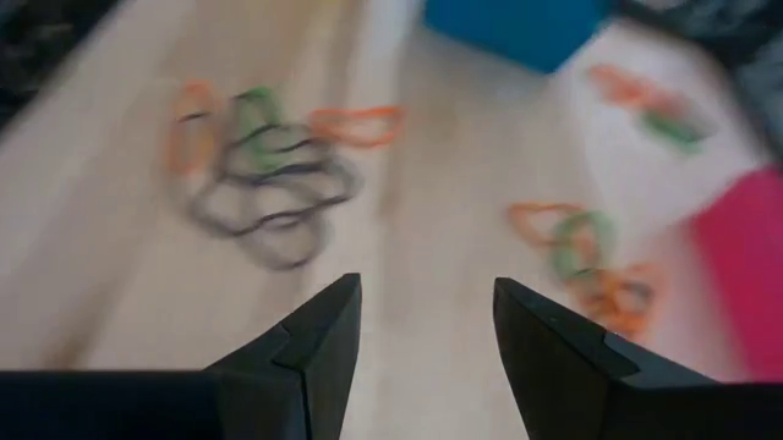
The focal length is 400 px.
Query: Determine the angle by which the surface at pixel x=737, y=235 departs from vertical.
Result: 6 degrees.
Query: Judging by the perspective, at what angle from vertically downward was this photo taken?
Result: 37 degrees.
